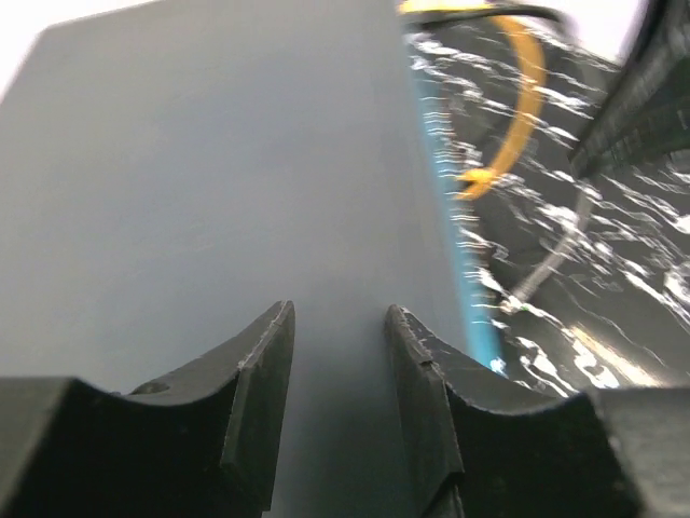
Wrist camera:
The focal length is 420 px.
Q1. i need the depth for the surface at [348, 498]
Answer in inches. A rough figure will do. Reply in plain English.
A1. In camera coordinates, the surface at [348, 498] has a depth of 5 in.

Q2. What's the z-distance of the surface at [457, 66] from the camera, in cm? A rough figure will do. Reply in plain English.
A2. The estimated depth of the surface at [457, 66] from the camera is 65 cm.

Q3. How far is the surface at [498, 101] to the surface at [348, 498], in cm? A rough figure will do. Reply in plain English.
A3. The direct distance between the surface at [498, 101] and the surface at [348, 498] works out to 61 cm.

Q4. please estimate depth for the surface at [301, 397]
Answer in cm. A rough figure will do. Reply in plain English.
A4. The surface at [301, 397] has a depth from the camera of 15 cm.

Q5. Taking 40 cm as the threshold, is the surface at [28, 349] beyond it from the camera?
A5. No.

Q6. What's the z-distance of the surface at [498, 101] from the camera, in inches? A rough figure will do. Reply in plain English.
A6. The surface at [498, 101] appears at a camera distance of 24 in.

